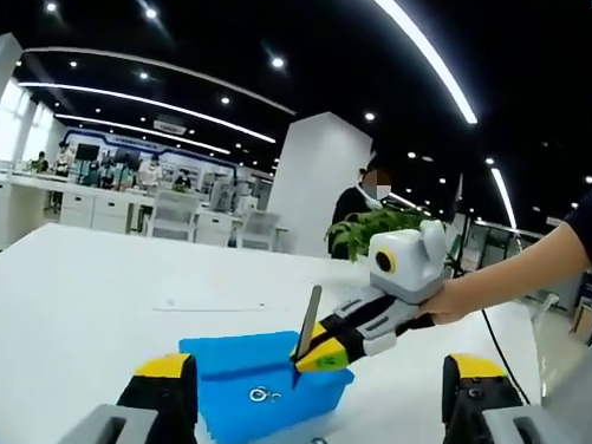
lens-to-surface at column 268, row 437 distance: 17 centimetres
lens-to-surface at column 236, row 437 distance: 15 centimetres
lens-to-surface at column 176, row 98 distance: 410 centimetres
